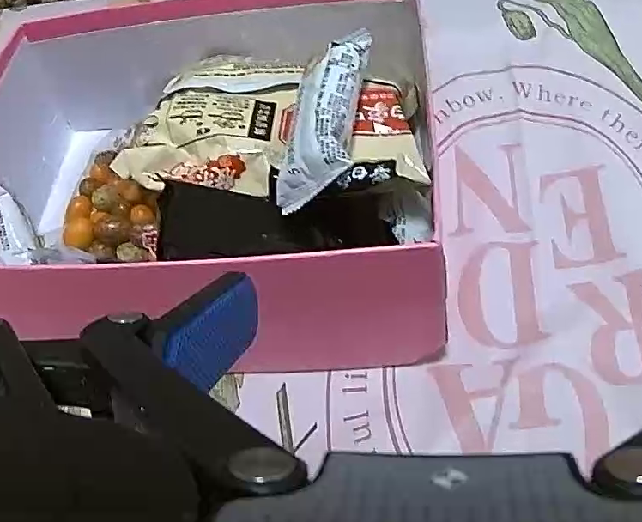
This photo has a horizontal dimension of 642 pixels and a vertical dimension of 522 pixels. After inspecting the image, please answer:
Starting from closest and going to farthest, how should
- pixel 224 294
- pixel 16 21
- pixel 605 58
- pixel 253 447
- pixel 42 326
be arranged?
pixel 253 447 < pixel 224 294 < pixel 42 326 < pixel 605 58 < pixel 16 21

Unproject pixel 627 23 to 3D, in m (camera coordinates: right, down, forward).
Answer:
(0.257, -0.196, 0.468)

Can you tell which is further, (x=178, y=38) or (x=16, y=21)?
(x=16, y=21)

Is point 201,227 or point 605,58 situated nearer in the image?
point 201,227

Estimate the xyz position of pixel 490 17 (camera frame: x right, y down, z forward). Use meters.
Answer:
(0.141, -0.205, 0.500)

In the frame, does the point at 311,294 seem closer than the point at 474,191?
Yes

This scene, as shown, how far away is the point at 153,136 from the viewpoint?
1.133 feet

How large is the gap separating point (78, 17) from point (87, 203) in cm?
14.4

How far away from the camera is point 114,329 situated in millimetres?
102

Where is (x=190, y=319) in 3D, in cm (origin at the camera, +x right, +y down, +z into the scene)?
(-2.4, 1.1, 11.7)

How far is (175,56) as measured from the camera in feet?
1.40

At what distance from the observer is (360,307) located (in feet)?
0.96

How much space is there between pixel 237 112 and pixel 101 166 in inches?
3.79

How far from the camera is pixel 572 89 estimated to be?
43.5 cm

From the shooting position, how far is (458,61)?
47.3 centimetres

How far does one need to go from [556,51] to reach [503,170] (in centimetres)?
13.2

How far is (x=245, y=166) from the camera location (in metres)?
0.33

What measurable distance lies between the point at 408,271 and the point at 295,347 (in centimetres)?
8.6

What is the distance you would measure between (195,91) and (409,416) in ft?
0.72

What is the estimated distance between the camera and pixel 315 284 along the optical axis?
0.916 feet

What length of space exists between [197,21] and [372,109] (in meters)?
0.15

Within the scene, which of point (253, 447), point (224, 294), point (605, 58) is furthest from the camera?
point (605, 58)

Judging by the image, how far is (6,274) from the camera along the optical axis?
291 millimetres
